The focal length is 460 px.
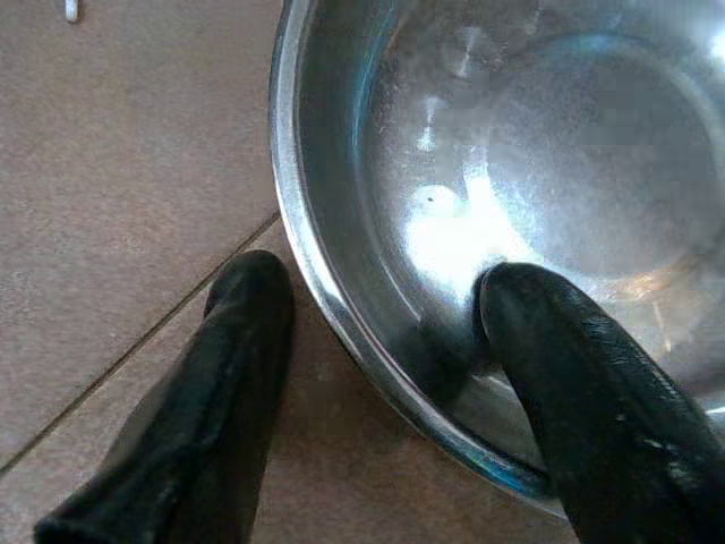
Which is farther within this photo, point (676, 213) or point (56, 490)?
point (676, 213)

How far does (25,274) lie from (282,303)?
64 millimetres

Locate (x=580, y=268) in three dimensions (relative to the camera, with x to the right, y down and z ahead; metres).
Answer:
(0.054, 0.000, 0.114)

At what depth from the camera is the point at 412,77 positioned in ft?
0.383

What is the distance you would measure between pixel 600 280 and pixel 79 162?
5.51 inches

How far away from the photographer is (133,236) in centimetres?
11.3

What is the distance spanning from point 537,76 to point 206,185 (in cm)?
9.5

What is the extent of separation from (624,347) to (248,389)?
0.055m

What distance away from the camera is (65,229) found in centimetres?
11.1

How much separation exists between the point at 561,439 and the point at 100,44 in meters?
0.159

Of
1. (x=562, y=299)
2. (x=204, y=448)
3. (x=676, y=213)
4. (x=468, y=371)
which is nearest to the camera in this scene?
(x=204, y=448)

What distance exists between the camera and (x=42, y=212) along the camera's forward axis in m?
0.112

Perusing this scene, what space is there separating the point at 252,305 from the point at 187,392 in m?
0.024

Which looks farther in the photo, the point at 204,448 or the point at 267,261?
the point at 267,261

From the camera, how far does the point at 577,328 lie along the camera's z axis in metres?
0.071

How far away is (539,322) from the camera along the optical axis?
79 mm

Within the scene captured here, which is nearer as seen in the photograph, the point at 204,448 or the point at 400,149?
the point at 204,448

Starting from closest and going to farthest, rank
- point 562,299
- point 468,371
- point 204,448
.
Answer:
point 204,448
point 562,299
point 468,371

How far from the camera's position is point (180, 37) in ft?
0.450

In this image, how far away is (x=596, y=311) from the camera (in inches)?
2.92

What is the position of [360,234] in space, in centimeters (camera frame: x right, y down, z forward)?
(-0.1, -0.8, 10.4)

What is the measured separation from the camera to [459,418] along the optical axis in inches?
3.36

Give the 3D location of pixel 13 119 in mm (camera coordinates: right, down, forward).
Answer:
(-97, -41, 124)
